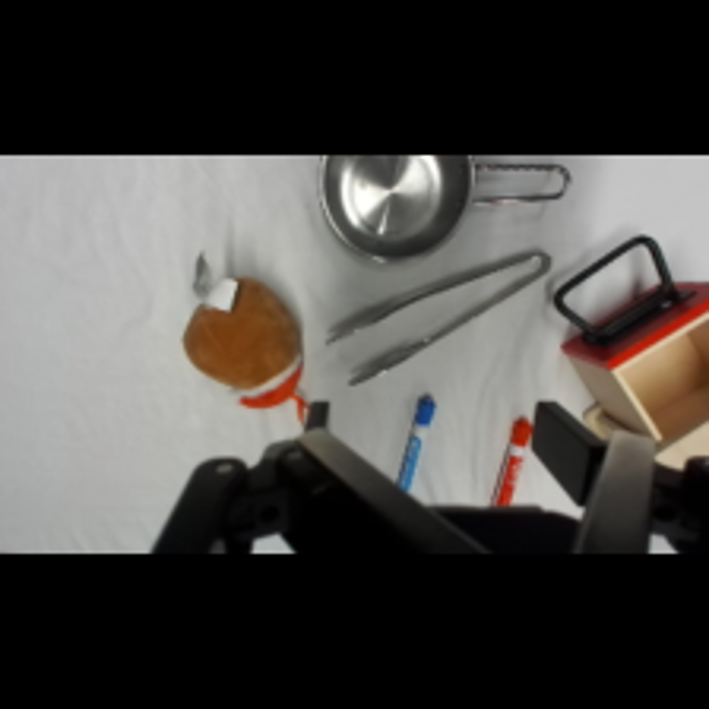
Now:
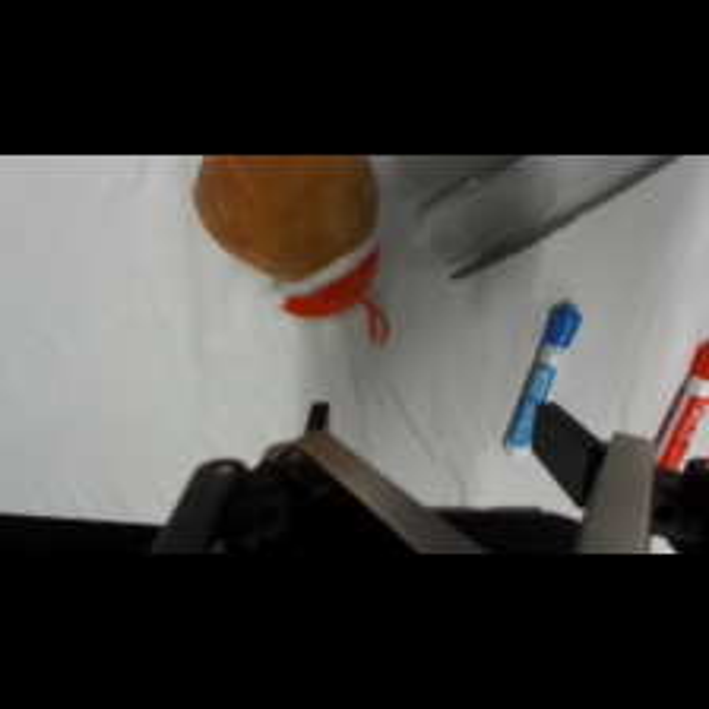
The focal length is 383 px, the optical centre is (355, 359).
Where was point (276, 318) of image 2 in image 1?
[234, 408]
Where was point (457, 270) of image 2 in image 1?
[354, 377]
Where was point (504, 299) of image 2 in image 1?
[387, 393]
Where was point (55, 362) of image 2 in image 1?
[72, 435]
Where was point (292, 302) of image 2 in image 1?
[245, 400]
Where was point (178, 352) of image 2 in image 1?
[165, 428]
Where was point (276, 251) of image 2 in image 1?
[233, 377]
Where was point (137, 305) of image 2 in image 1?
[137, 396]
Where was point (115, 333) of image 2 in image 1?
[120, 415]
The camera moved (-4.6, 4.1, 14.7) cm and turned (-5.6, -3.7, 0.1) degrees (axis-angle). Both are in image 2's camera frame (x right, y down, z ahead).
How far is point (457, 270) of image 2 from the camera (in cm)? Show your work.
In image 1: (354, 377)
Lens distortion: small
With the camera's turn undone = (354, 377) rotated by (5.6, 3.7, -0.1) degrees = (379, 340)
Disparity in x = 379 - 457 = -78 px
Pixels from centre = 379 - 355 = 24 px
Depth = (focal length * move right - pixels from centre * move ahead) / disparity = (383 * (-4.6) - 24 * 14.7) / (-78) = (-1761.8 - 352.8) / (-78) = -2114.6 / (-78) = 27.1 cm
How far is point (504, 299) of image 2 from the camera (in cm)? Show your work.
In image 1: (387, 393)
Lens distortion: small
With the camera's turn undone = (387, 393) rotated by (5.6, 3.7, -0.1) degrees = (412, 356)
Disparity in x = 412 - 504 = -92 px
Pixels from centre = 412 - 355 = 57 px
Depth = (focal length * move right - pixels from centre * move ahead) / disparity = (383 * (-4.6) - 57 * 14.7) / (-92) = (-1761.8 - 837.9) / (-92) = -2599.7 / (-92) = 28.3 cm
